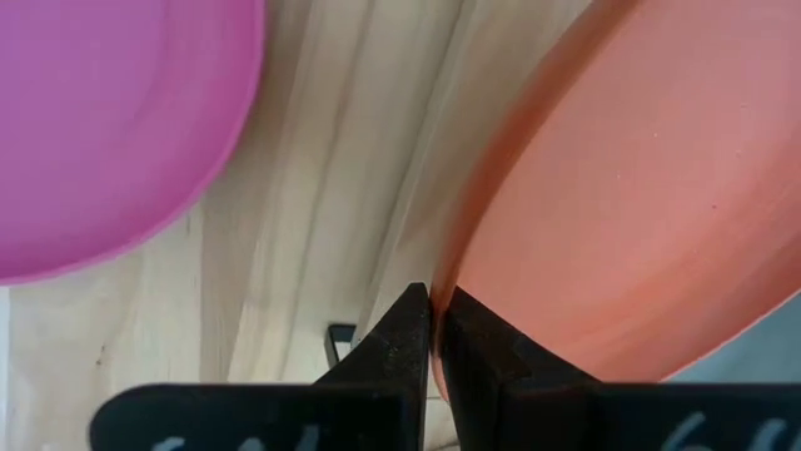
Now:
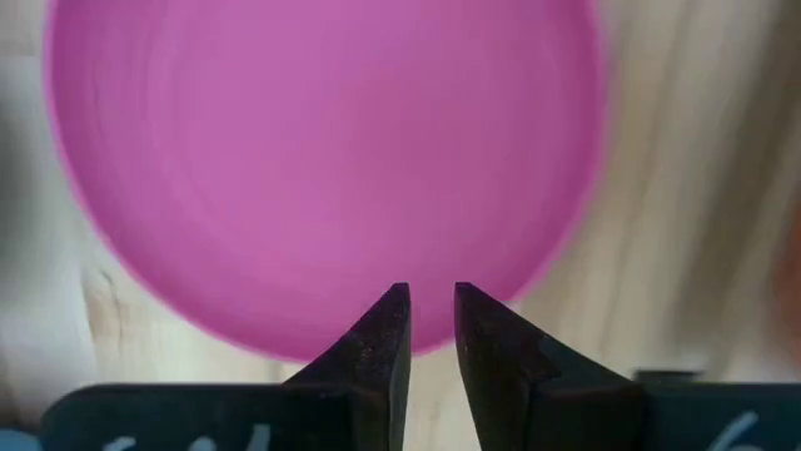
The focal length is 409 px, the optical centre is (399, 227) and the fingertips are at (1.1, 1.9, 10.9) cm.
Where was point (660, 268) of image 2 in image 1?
[348, 224]
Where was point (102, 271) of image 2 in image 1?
out of view
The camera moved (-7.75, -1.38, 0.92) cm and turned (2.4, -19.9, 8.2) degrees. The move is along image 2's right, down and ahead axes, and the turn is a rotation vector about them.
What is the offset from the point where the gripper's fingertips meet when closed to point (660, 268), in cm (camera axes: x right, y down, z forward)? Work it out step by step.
In image 1: (348, 224)
Lens distortion: small
With the camera's turn undone = (348, 224) rotated by (-2.4, 19.9, -8.2) degrees = (493, 238)
Parallax in x = 493 - 660 = -167 px
Pixels from centre = 493 - 399 = 94 px
Depth = (focal length * move right - pixels from centre * move ahead) / parallax = (409 * (-7.75) - 94 * 0.92) / (-167) = (-3169.75 - 86.48) / (-167) = -3256.23 / (-167) = 19.5 cm
Right of the camera ≈ 12.6 cm
Down from the camera ≈ 2.0 cm
Offset = (right, down, depth) - fingertips = (12.6, 2.0, 19.5) - (1.1, 1.9, 10.9) = (11.5, 0.1, 8.6) cm
Between the fingers? no
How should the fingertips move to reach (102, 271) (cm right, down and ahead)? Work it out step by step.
In image 1: out of view, so can't triangulate
Estimated depth ≈ 17.9 cm
Right of the camera ≈ -13.2 cm
Down from the camera ≈ 1.9 cm
Offset = (right, down, depth) - fingertips = (-13.2, 1.9, 17.9) - (1.1, 1.9, 10.9) = (-14.3, 0.0, 7.0) cm
Between the fingers? no
